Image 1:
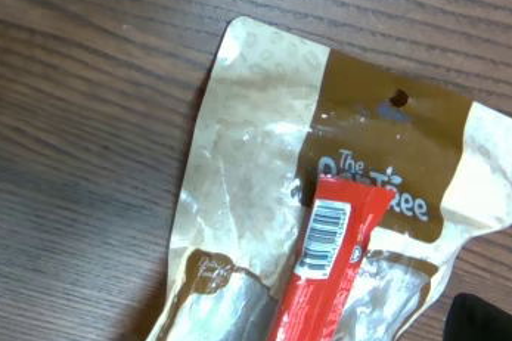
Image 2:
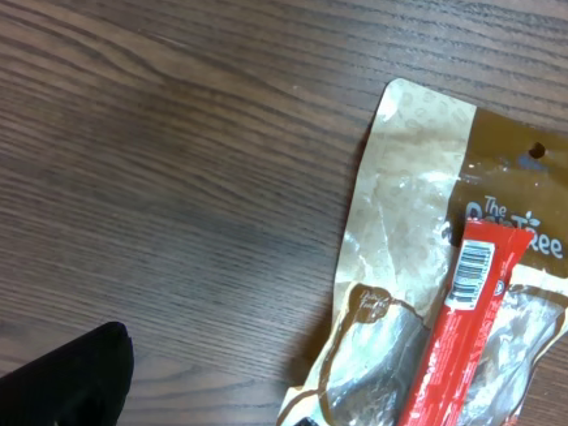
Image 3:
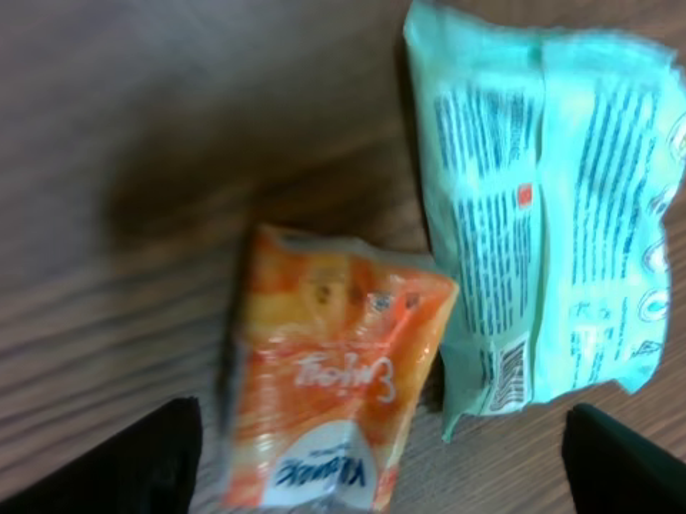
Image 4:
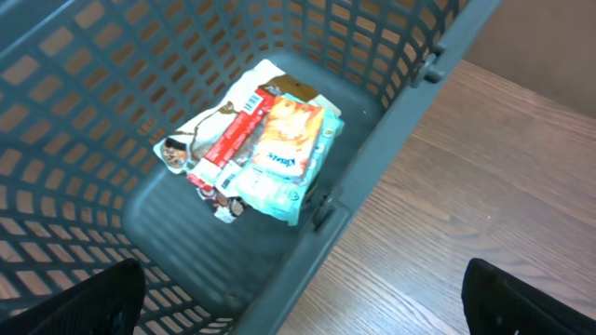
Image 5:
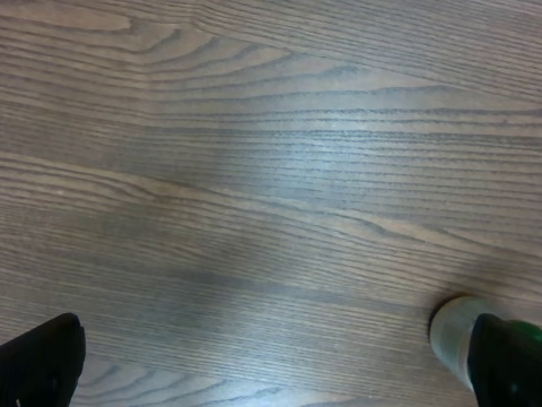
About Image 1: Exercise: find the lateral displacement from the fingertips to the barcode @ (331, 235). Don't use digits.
right: six centimetres

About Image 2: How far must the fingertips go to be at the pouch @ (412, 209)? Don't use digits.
eleven centimetres

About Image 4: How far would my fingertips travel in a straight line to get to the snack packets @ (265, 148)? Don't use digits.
twenty centimetres

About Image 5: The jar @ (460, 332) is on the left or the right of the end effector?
right

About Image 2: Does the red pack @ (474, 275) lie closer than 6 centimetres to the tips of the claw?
no

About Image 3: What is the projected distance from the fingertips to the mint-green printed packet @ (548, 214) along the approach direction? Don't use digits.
five centimetres

